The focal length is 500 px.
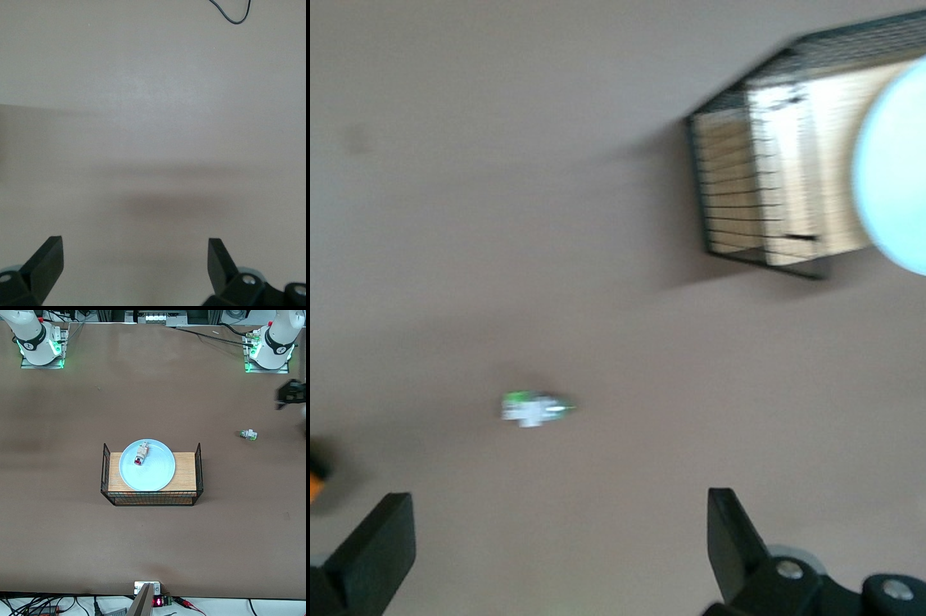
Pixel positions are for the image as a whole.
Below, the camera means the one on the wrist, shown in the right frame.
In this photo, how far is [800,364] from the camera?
0.638 metres

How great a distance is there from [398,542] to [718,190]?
512 millimetres

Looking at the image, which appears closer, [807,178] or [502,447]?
[807,178]

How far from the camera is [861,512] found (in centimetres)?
69.7

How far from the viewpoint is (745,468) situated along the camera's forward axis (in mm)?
657

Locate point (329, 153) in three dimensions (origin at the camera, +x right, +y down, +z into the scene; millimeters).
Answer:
(-303, -163, 508)

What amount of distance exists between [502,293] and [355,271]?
162mm

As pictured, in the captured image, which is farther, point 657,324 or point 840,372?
point 840,372

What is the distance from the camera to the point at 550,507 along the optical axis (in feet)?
2.063

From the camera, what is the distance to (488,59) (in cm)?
51.4

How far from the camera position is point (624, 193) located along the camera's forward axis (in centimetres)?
56.3

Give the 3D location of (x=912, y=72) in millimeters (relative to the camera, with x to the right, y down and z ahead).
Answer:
(227, -182, 394)

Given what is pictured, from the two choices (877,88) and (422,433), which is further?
(422,433)

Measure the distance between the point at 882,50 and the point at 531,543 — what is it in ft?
2.123

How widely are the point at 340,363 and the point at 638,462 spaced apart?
14.92 inches

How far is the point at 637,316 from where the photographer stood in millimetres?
594

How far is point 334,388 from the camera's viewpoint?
1.830 feet

